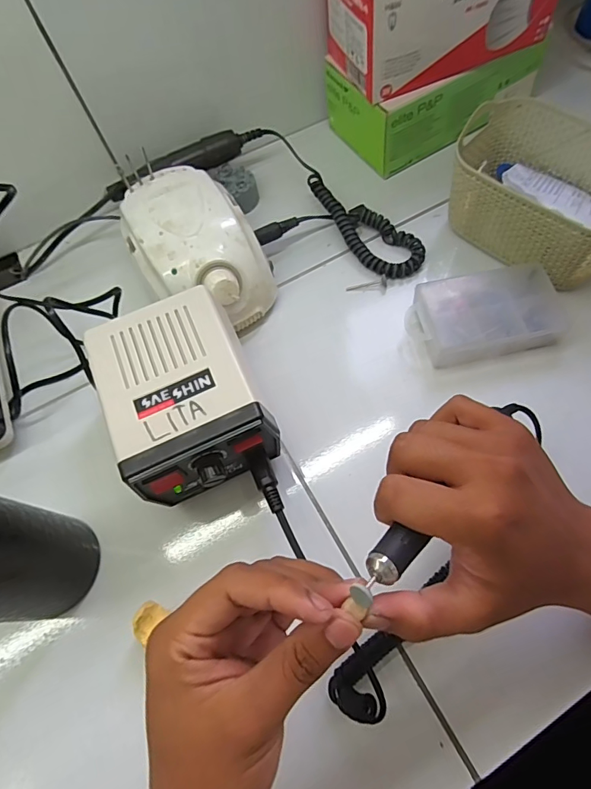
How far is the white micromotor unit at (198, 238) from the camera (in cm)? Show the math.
Endpoints: (151, 173), (243, 329)
Physical size ≈ 16.5 cm
Apparent size = √((243 - 151)² + (329 - 173)²) = 181 px
Focal length ≈ 440 px
Depth = focal length × physical size / apparent size = 440 × 16.5 / 181 = 40.1 cm
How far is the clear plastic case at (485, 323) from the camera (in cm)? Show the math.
Endpoints: (405, 328), (557, 296)
Physical size ≈ 13.8 cm
Apparent size = √((557 - 405)² + (328 - 296)²) = 155 px
Depth = focal length × physical size / apparent size = 440 × 13.8 / 155 = 39.2 cm
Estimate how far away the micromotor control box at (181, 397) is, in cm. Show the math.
Endpoints: (136, 311), (216, 485)
Physical size ≈ 14.7 cm
Apparent size = √((216 - 136)² + (485 - 311)²) = 192 px
Depth = focal length × physical size / apparent size = 440 × 14.7 / 192 = 33.7 cm
